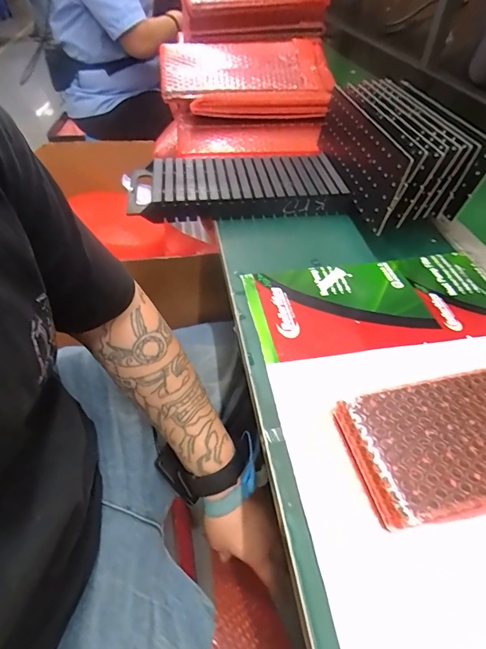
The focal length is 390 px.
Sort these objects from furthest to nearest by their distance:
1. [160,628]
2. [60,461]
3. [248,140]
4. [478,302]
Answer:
[248,140] → [478,302] → [160,628] → [60,461]

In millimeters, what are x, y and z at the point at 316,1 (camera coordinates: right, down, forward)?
(150, -658, 793)

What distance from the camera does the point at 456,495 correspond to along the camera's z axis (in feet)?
0.846

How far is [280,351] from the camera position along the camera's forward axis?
379 mm

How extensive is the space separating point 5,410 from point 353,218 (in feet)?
1.576

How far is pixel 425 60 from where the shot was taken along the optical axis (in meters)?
1.362

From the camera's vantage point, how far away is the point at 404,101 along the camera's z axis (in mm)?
558

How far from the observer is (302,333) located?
1.301ft

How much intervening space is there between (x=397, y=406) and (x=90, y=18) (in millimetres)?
1462

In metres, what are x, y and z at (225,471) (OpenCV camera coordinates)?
(-0.019, 0.164, 0.434)

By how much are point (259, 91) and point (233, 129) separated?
2.98 inches

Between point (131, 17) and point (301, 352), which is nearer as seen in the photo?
point (301, 352)

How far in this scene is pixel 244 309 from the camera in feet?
1.385

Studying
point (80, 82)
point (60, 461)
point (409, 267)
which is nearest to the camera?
point (60, 461)

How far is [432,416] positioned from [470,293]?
0.709 feet

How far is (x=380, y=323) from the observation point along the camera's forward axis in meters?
0.412

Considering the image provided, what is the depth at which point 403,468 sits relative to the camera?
27.1 cm

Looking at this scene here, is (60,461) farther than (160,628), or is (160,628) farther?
(160,628)

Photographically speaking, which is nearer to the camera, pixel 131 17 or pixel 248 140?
pixel 248 140

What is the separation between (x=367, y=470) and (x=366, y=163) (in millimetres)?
397

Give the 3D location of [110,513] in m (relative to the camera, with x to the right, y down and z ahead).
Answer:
(-0.131, 0.186, 0.383)

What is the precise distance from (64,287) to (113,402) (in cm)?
18.4

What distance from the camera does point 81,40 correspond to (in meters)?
1.239
